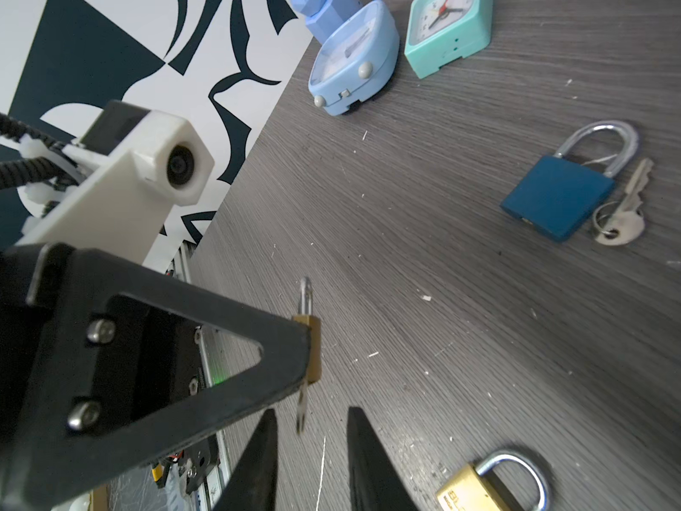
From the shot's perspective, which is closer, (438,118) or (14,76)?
(438,118)

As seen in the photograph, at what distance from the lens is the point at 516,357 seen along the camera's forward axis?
0.550 feet

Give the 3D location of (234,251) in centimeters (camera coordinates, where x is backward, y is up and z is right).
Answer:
(-41.7, 0.5, -16.0)

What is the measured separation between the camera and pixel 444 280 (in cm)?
20.6

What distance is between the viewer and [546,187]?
0.17 meters

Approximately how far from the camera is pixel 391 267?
23.6cm

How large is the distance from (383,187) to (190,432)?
23.2 cm

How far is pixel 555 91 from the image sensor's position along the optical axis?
19.8 cm

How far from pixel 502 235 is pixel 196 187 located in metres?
0.18

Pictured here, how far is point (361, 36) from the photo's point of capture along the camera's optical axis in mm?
282

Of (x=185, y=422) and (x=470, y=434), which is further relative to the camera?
(x=470, y=434)

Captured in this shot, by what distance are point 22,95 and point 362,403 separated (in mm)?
567

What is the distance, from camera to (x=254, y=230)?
0.40 metres

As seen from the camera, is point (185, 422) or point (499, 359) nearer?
point (185, 422)

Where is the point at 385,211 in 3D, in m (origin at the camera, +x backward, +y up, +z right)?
(-0.257, 0.036, 0.038)

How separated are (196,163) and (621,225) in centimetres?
21.0

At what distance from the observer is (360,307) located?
0.799 feet
